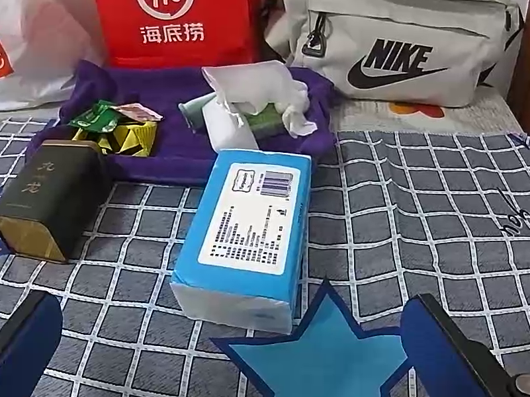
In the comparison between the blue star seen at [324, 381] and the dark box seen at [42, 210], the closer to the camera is the blue star.
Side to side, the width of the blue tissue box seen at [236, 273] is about 92 millimeters.
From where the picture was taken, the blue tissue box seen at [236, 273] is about 287 millimeters away.
